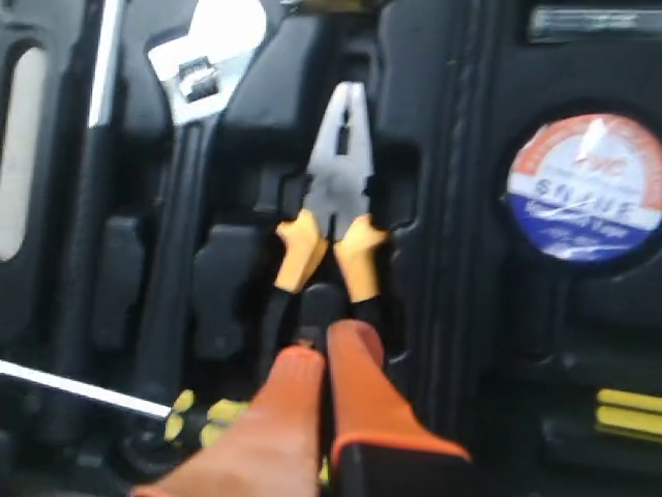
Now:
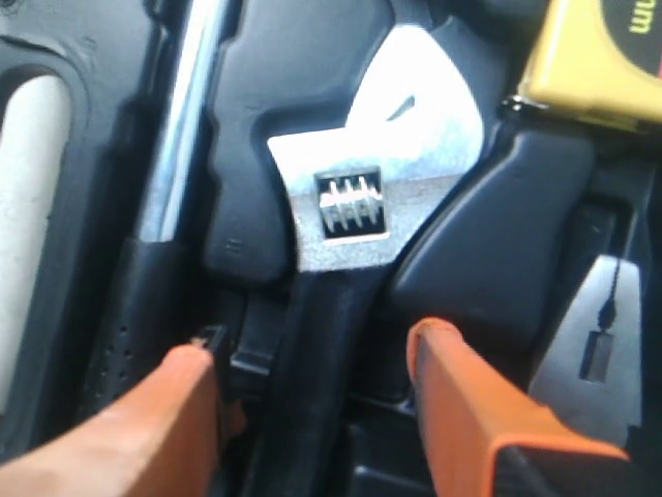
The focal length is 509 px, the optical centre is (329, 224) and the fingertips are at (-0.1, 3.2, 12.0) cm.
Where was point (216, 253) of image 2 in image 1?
[131, 126]
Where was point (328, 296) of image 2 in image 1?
[191, 137]
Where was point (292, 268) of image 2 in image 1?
[170, 125]
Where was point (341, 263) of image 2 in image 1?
[196, 116]
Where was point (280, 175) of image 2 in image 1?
[156, 73]
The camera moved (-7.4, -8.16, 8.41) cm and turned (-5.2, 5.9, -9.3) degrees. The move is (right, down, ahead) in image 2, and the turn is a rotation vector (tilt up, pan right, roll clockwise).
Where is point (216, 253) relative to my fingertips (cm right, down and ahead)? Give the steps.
In image 1: (131, 126)
Lens distortion: small
Without the rotation = (131, 126) rotated by (5.2, -5.9, 9.3) degrees = (86, 34)
Disparity in y = 34 - 253 = -219 px
Pixels from centre = 34 - 224 = -190 px
Depth = (focal length * move down - pixels from centre * move ahead) / disparity = (509 * (-8.16) - (-190) * 8.41) / (-219) = (-4153.44 - (-1597.9)) / (-219) = -2555.54 / (-219) = 11.7 cm
Right of the camera = (x - centre x) * depth / focal length = (216 - 329) * 11.7 / 509 = -2.6 cm
Down from the camera = (y - centre y) * depth / focal length = (253 - 224) * 11.7 / 509 = 0.7 cm
Offset = (right, down, depth) - fingertips = (-2.6, 0.7, 11.7) - (-0.1, 3.2, 12.0) = (-2.5, -2.5, -0.3) cm
Between the fingers? no
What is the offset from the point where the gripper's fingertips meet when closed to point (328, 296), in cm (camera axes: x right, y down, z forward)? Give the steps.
In image 1: (191, 137)
Lens distortion: small
Without the rotation = (191, 137) rotated by (5.2, -5.9, 9.3) degrees = (150, 58)
Disparity in y = 58 - 296 = -238 px
Pixels from centre = 58 - 224 = -166 px
Depth = (focal length * move down - pixels from centre * move ahead) / disparity = (509 * (-8.16) - (-166) * 8.41) / (-238) = (-4153.44 - (-1396.06)) / (-238) = -2757.38 / (-238) = 11.6 cm
Right of the camera = (x - centre x) * depth / focal length = (328 - 329) * 11.6 / 509 = 0.0 cm
Down from the camera = (y - centre y) * depth / focal length = (296 - 224) * 11.6 / 509 = 1.6 cm
Offset = (right, down, depth) - fingertips = (0.0, 1.6, 11.6) - (-0.1, 3.2, 12.0) = (0.1, -1.6, -0.4) cm
Between the fingers? maybe
